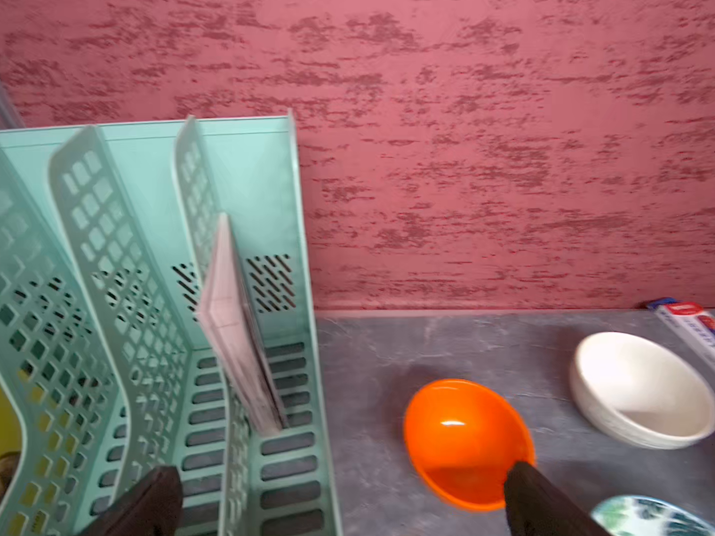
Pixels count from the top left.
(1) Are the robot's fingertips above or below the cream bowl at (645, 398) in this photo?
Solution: Below.
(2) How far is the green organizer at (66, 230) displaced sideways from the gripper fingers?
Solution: 19 centimetres left.
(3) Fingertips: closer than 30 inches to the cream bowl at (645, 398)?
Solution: Yes.
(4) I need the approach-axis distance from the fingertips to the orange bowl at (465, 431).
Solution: 19 centimetres.
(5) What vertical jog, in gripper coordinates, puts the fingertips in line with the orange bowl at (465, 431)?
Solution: 19 centimetres down.
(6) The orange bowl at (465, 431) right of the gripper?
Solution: Yes.
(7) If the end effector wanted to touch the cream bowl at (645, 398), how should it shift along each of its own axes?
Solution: 33 centimetres right, 18 centimetres down, 21 centimetres forward.
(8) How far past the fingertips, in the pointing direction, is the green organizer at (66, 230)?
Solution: 16 centimetres.
